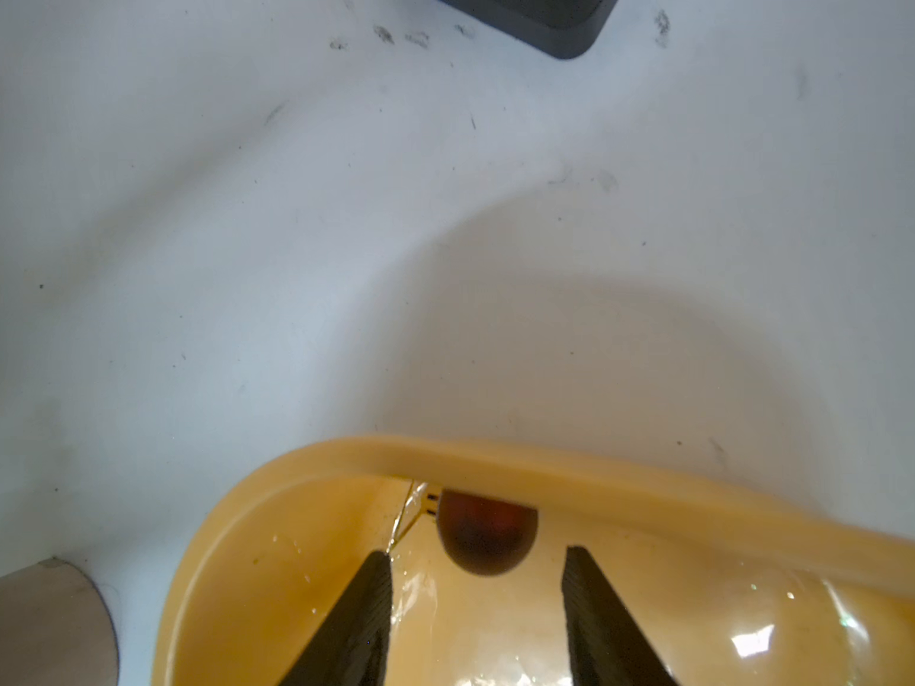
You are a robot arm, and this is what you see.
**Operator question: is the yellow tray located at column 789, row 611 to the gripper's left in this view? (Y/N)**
N.

